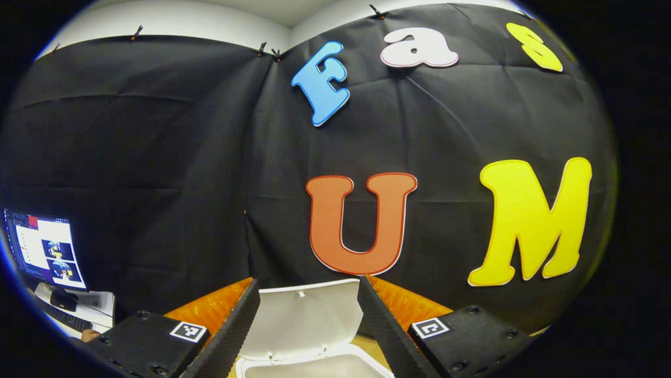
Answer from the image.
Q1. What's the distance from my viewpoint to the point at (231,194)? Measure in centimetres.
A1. 67.2 cm

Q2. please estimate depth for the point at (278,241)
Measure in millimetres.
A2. 637 mm

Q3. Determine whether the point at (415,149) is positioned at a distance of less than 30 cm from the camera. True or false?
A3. False

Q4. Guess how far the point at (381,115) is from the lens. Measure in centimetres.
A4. 50.0 cm

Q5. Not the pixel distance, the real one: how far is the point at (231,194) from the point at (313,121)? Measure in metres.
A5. 0.404 m

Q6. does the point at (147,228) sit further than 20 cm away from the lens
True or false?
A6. True

